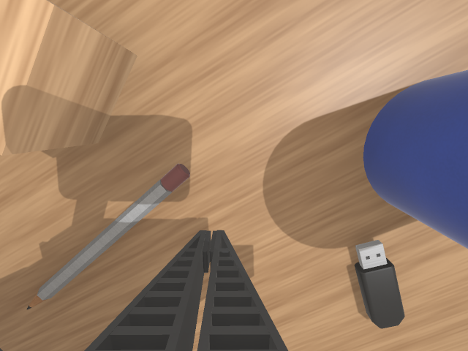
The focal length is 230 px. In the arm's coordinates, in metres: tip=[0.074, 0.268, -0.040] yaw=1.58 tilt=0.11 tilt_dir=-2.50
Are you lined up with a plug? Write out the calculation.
Plug: pixel (379, 285)
Where the gripper would land: (219, 218)
Offset right in the image ≈ 0.083 m
Offset up in the image ≈ -0.030 m
Image right, in the arm's axes = (cos(yaw), sin(yaw)) = (cos(1.58), sin(1.58)) = (-0.009, 1.000)
Image up, in the arm's axes = (-sin(yaw), cos(yaw)) = (-1.000, -0.009)
Move = offset right × image right + offset up × image up = 0.083 × (-0.009, 1.000) + (-0.030) × (-1.000, -0.009) = (0.029, 0.083) m
New position = tip + move = (0.074, 0.268) + (0.029, 0.083) = (0.103, 0.351) m
Length of the move = √(0.029² + 0.083²) = 0.088 m
Lined up (within 0.02 m)? 0.088 ≥ 0.02, so no
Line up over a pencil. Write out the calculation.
Pencil: pixel (112, 232)
Where the gripper would land: (219, 218)
Offset right in the image ≈ -0.056 m
Offset up in the image ≈ -0.005 m
Image right, in the arm's axes = (cos(yaw), sin(yaw)) = (cos(1.58), sin(1.58)) = (-0.009, 1.000)
Image up, in the arm's axes = (-sin(yaw), cos(yaw)) = (-1.000, -0.009)
Move = offset right × image right + offset up × image up = -0.056 × (-0.009, 1.000) + (-0.005) × (-1.000, -0.009) = (0.006, -0.056) m
New position = tip + move = (0.074, 0.268) + (0.006, -0.056) = (0.080, 0.212) m
Length of the move = √(0.006² + (-0.056)²) = 0.056 m
Lined up already (within 0.02 m)? 0.056 ≥ 0.02, so no
